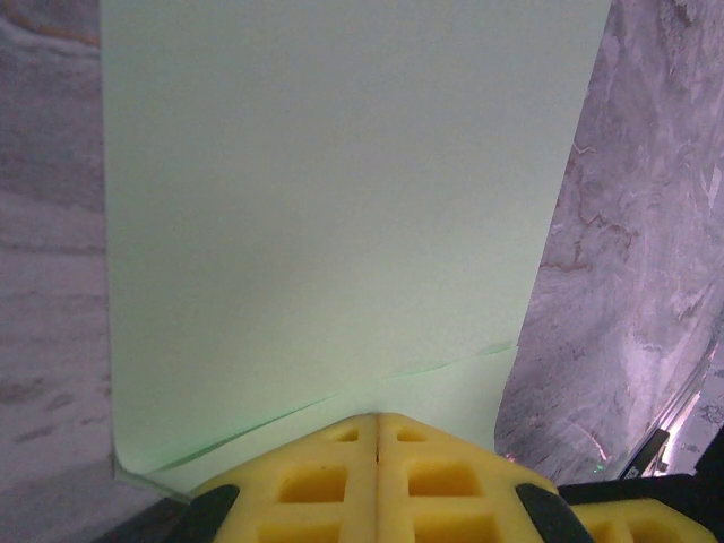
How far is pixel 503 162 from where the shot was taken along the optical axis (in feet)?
0.32

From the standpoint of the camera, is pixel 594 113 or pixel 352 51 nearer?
pixel 352 51

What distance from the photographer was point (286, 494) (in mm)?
70

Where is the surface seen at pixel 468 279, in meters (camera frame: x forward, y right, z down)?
(0.103, 0.023, 0.002)

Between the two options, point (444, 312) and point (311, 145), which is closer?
point (311, 145)

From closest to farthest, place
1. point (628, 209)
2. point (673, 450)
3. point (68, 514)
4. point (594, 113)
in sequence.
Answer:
point (68, 514) → point (594, 113) → point (628, 209) → point (673, 450)

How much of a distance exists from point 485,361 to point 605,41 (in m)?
0.09

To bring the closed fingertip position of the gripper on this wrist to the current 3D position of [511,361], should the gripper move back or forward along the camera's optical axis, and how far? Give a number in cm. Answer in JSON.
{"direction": "forward", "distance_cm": 3.9}

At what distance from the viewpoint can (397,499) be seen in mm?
60

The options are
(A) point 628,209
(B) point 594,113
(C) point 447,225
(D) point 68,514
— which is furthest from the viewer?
(A) point 628,209

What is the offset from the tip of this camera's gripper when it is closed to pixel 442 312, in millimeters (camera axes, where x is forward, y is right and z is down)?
(6, 15, -26)

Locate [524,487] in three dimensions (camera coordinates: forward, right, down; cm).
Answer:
(6.2, 2.2, 3.0)

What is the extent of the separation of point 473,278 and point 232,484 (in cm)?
6.6

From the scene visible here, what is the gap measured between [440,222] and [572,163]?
0.188ft

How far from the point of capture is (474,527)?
0.193 ft

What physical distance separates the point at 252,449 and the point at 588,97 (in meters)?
0.12

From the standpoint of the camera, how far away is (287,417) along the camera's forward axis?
76 millimetres

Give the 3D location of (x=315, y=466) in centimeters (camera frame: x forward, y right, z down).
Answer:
(7.1, -0.8, 3.1)

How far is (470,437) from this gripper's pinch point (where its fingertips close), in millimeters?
46

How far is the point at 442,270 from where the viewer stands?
95 mm

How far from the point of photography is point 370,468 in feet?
0.22

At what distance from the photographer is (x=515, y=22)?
0.286ft

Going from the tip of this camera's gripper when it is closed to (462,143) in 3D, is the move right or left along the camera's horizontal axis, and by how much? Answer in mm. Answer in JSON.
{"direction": "right", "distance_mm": 17}

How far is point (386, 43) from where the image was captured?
67 millimetres

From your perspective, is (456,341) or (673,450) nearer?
(456,341)

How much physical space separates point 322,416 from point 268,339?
2.2cm
